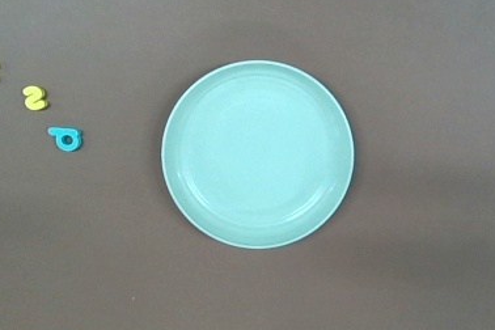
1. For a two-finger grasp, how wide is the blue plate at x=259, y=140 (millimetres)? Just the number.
196
